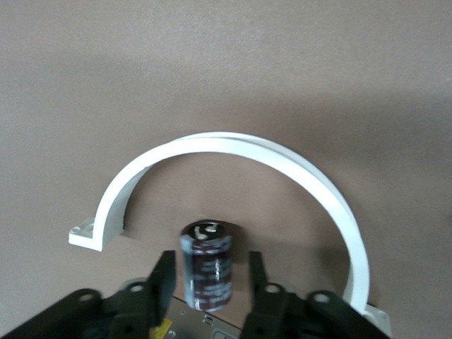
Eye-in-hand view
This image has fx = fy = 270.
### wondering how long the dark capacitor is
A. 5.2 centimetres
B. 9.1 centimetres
A

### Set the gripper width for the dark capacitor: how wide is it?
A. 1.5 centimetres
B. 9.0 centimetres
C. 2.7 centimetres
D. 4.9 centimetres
C

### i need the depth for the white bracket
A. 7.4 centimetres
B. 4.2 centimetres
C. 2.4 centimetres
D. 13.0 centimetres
D

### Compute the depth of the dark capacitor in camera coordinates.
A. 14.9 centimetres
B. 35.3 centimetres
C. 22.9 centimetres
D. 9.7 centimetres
A

